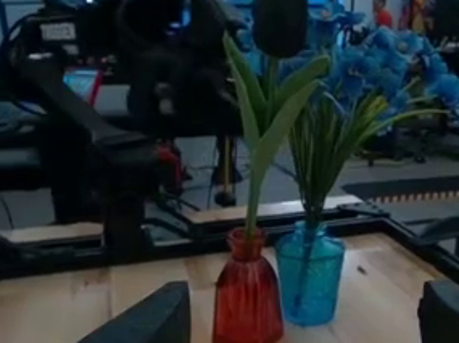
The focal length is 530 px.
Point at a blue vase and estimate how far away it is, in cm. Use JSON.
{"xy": [311, 252], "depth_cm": 50.9}
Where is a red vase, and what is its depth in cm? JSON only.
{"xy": [247, 313], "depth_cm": 46.8}
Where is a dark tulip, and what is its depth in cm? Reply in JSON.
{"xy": [279, 4], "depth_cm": 31.2}
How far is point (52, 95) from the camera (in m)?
0.678
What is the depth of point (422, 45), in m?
0.446
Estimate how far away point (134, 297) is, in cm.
58.0
